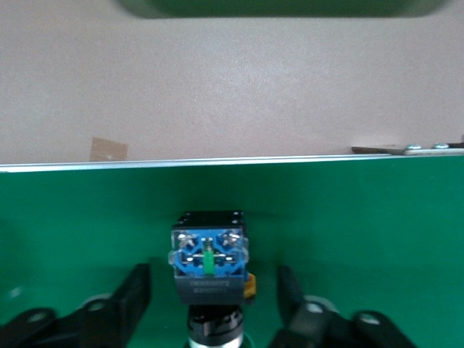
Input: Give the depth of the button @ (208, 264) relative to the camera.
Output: Around 12.7 centimetres.
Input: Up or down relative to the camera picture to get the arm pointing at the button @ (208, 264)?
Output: Up.
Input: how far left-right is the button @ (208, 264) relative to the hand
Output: 0.1 centimetres to the left.
